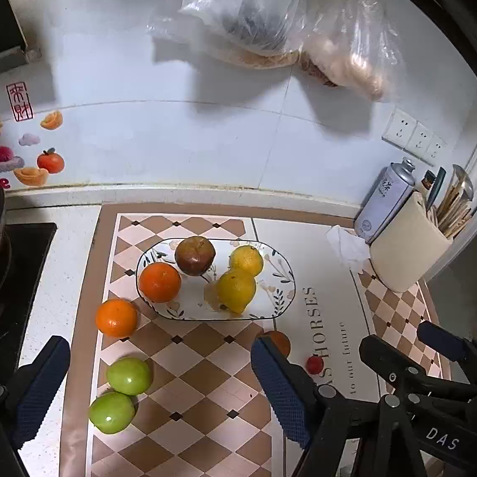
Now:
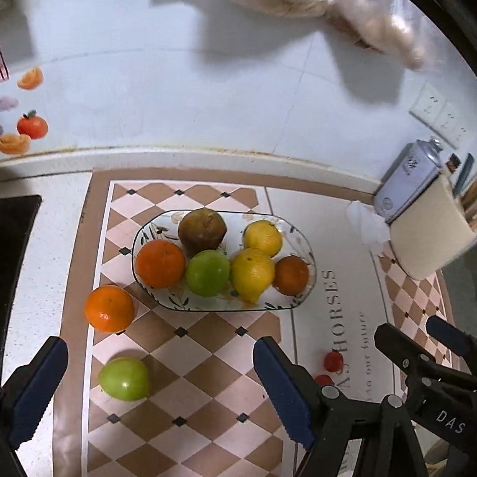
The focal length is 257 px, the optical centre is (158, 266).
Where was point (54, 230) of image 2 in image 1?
[68, 254]
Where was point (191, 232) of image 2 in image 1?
[185, 256]
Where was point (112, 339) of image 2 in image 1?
[118, 345]
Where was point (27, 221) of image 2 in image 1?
[44, 245]
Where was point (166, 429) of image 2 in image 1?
[164, 423]
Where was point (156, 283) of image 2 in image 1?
[156, 297]
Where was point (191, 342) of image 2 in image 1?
[186, 348]
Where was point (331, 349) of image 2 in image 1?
[312, 354]
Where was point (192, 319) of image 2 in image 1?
[187, 328]
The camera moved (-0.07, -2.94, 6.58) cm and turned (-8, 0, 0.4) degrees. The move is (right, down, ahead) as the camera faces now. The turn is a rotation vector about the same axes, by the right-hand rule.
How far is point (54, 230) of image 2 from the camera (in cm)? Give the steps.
Match in image 1: (68, 254)
Lens distortion: too large to triangulate
Depth by eye ≈ 40.4 cm
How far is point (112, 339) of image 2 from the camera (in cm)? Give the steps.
Match in image 1: (118, 345)
Lens distortion: small
Without the rotation = (118, 345) rotated by (8, 0, -0.4) degrees = (120, 307)
Parallax in y = 307 − 339 = -32 px
Pixels from centre = 307 − 266 = 41 px
Depth = (focal length × move down − pixels from centre × move ahead) / parallax = (257 × (-2.94) − 41 × 6.58) / (-32) = (-755.58 − 269.78) / (-32) = -1025.36 / (-32) = 32.0 cm
